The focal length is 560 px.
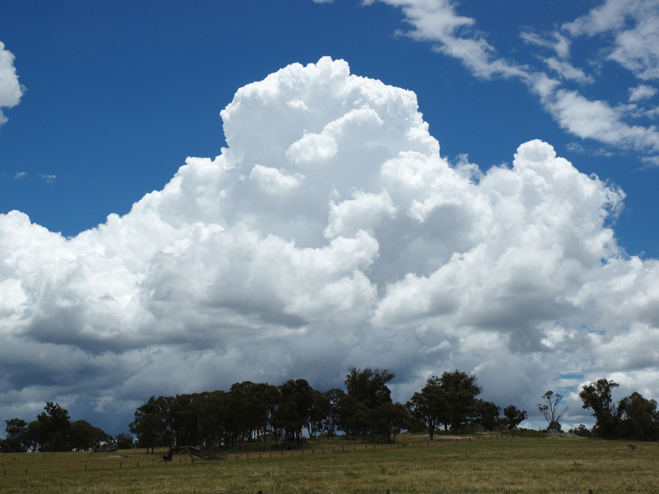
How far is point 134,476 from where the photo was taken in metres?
64.7

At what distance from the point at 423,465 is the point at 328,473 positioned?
42.8 feet

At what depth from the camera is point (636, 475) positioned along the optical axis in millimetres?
53829

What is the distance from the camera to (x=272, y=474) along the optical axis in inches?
2396

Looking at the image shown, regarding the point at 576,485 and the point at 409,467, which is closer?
the point at 576,485

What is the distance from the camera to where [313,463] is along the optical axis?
77.4 metres

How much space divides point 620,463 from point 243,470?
4480 centimetres

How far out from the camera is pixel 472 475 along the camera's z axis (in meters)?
55.0

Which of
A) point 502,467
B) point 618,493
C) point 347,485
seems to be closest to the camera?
point 618,493

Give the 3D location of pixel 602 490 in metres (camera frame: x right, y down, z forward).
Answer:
(21.01, 18.82, 42.87)

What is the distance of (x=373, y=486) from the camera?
155 feet

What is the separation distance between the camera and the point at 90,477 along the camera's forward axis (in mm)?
64169

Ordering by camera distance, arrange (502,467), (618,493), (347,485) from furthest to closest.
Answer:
(502,467) > (347,485) > (618,493)

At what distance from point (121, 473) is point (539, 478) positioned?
49431 mm

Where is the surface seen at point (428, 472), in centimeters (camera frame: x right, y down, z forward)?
(1040, 2369, 5822)

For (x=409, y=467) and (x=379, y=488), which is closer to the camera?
(x=379, y=488)

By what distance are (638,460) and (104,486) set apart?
63.9 m

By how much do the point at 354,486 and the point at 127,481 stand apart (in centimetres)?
2627

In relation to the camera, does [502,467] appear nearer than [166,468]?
Yes

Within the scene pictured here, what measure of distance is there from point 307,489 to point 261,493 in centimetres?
1346

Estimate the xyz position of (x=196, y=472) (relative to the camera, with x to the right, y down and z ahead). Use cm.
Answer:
(-1606, 2726, 6654)

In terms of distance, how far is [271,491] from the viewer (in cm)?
4467

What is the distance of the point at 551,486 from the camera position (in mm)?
45559
